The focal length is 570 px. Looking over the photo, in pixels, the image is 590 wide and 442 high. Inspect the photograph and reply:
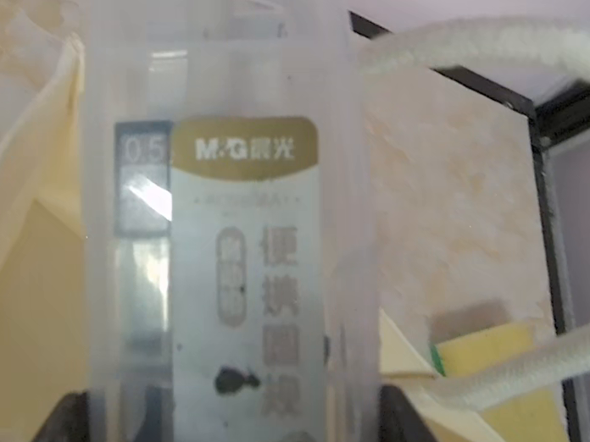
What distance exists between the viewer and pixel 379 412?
0.10 m

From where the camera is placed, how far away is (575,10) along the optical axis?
1.663ft

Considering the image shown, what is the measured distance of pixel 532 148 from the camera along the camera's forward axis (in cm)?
56.9

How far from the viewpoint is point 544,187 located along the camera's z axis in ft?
1.89

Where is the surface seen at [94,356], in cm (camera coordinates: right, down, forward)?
(-3.0, 1.8, 8.5)

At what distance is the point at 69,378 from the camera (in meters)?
0.30

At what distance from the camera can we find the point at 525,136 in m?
0.55

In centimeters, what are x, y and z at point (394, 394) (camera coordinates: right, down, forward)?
(1.4, 2.3, 9.4)

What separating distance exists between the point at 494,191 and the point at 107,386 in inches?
18.01

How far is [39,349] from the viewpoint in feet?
0.96

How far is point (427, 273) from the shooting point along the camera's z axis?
0.44 meters

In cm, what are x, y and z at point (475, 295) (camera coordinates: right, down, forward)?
(13.0, 4.6, 45.2)

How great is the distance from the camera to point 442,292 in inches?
17.24
